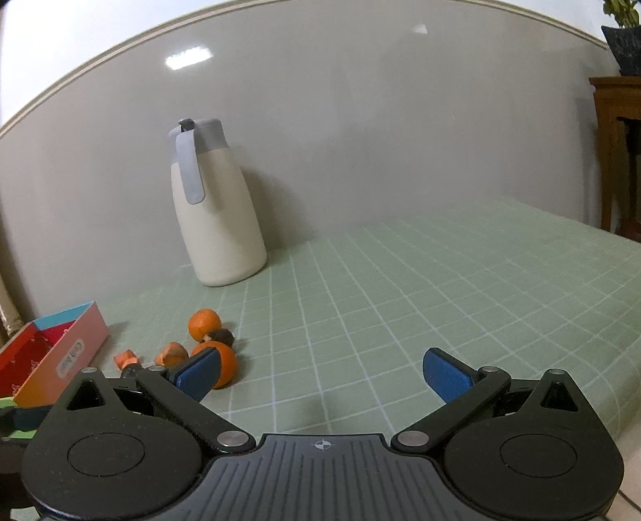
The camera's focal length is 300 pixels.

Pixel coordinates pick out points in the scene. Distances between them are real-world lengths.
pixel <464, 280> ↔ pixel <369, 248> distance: 189 millimeters
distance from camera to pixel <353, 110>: 560 millimeters
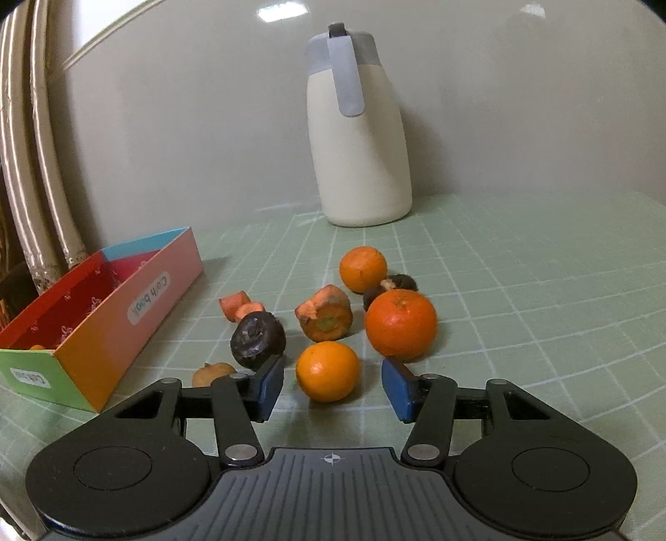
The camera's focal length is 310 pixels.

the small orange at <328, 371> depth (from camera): 148 millimeters
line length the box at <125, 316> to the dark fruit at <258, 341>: 128 millimeters
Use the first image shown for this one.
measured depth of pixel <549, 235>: 383 millimeters
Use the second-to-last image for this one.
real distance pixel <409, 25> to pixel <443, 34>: 86 millimeters
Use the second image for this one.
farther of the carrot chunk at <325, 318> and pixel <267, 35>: pixel <267, 35>
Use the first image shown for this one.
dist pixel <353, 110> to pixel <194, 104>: 316 millimeters
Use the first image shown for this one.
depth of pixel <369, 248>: 489 millimeters
